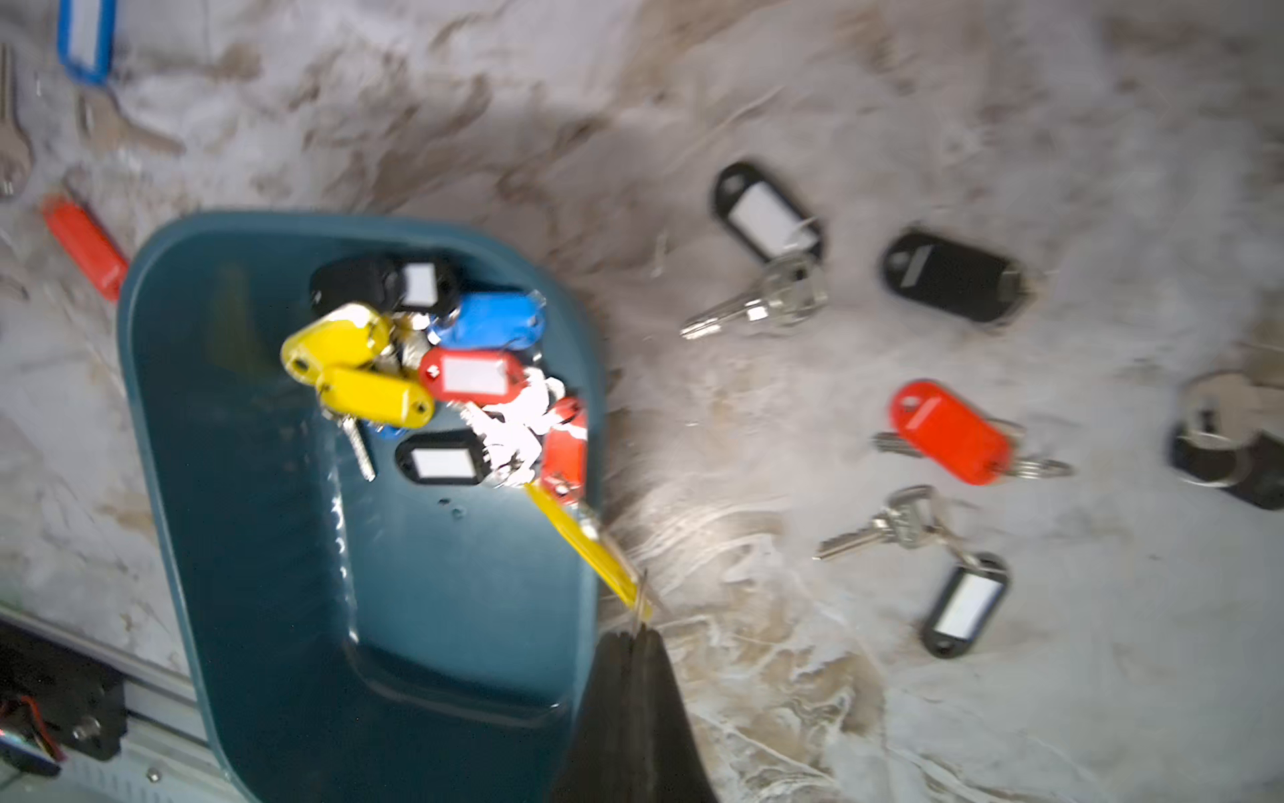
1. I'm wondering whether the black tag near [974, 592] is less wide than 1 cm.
no
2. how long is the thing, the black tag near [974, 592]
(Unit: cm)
5.1
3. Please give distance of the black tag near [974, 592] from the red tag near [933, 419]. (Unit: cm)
7.5
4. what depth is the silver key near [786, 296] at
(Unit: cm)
17.2
